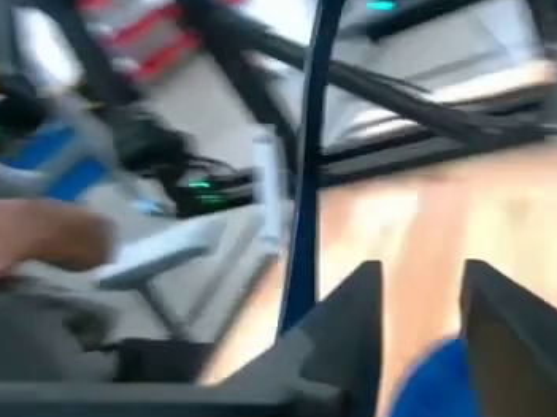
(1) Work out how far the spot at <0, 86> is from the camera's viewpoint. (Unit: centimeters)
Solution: Depth: 46 cm.
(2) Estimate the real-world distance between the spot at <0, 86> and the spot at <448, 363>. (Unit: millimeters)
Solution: Just about 412 mm.
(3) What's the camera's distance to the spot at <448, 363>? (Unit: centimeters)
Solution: About 31 cm from the camera.
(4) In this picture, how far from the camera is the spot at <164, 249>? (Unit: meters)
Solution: Close to 0.76 m.
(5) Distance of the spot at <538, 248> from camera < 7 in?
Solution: No.
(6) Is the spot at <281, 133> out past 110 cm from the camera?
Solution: No.
